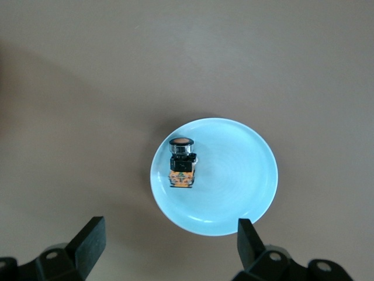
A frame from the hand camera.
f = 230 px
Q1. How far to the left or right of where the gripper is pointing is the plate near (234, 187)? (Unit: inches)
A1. Something like 3.2 inches right.

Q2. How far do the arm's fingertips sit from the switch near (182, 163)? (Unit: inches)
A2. The gap is 5.9 inches.

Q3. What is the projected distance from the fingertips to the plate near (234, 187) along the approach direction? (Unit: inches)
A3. Approx. 7.1 inches.

